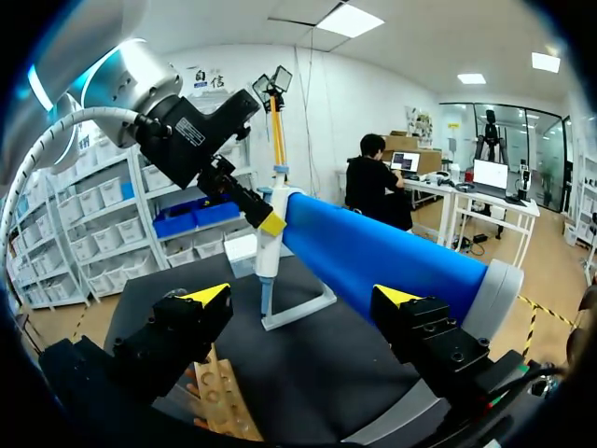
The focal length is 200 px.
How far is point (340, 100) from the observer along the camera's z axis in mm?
2523

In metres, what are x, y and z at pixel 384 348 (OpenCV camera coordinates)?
(0.142, 0.225, 0.263)

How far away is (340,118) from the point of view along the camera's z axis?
261.2cm

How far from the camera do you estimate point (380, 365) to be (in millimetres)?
234

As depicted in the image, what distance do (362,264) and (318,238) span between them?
0.191 feet

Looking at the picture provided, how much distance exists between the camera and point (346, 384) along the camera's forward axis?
0.215 metres

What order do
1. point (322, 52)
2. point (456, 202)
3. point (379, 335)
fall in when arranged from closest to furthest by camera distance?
1. point (379, 335)
2. point (456, 202)
3. point (322, 52)

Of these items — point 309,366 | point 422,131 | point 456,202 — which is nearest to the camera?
point 309,366

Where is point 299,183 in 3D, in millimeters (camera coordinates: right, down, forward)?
(-34, -451, 2546)

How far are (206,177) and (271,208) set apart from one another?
0.237 ft

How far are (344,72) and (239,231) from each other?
2795 mm

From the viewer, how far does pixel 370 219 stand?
0.135m

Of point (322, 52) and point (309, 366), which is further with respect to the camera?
point (322, 52)

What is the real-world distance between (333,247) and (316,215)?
39 mm

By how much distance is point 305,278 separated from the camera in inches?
19.42

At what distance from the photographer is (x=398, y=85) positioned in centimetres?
296.9

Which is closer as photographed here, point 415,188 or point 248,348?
point 248,348

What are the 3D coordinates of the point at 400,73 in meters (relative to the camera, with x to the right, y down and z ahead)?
(2.012, -2.965, 2.848)

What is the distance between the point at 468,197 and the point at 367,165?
0.850 meters

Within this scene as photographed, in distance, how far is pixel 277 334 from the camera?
331 mm

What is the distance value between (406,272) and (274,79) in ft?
5.628

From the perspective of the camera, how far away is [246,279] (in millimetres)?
509

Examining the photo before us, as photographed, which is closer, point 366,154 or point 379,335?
point 379,335
